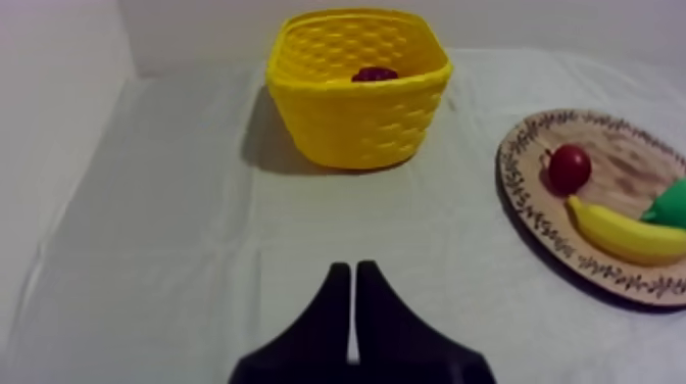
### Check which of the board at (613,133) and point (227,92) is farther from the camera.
Farther: point (227,92)

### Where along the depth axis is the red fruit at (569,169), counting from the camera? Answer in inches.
14.5 inches from the camera.

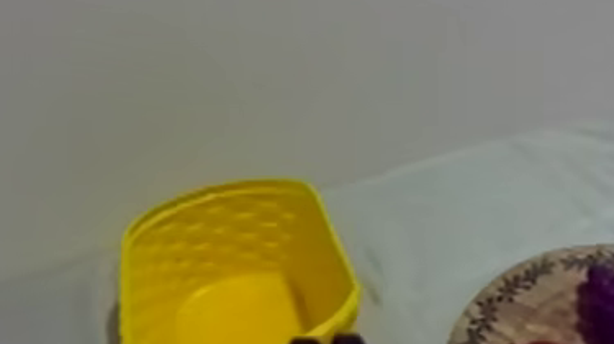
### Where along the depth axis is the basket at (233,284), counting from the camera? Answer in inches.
26.1 inches from the camera.

